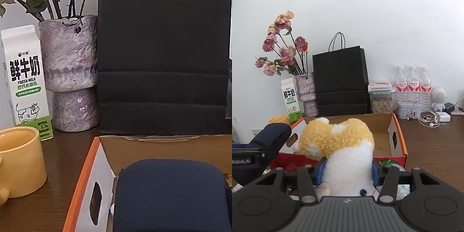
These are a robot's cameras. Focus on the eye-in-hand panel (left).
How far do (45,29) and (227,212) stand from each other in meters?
0.533

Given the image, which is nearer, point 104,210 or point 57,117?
point 104,210

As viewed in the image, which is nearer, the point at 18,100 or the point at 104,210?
the point at 104,210

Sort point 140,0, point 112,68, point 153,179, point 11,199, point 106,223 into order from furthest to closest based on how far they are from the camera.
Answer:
1. point 112,68
2. point 140,0
3. point 11,199
4. point 106,223
5. point 153,179

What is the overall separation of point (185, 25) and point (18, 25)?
411 millimetres

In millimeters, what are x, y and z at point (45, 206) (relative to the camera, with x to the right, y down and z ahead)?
(-100, 119, 397)

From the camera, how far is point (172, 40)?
0.555 meters

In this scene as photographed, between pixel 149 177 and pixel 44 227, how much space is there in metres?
0.247

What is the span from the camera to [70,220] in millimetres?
252

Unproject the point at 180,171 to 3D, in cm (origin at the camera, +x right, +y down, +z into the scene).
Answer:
(3.4, 3.0, 15.8)

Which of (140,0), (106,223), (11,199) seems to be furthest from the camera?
(140,0)

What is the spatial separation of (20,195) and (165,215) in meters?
0.341

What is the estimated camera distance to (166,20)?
548mm

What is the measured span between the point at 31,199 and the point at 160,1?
0.407 metres

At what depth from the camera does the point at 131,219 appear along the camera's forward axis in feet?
0.441

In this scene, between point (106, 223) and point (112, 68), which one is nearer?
point (106, 223)

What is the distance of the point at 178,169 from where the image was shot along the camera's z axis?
0.524 feet

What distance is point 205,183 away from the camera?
15.0 centimetres

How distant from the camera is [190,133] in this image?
1.957 feet

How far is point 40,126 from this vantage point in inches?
23.98

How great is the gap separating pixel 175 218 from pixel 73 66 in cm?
49.9

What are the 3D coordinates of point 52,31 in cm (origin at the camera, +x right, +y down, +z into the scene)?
(-12.7, -16.6, 57.5)

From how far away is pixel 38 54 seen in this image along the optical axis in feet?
1.877
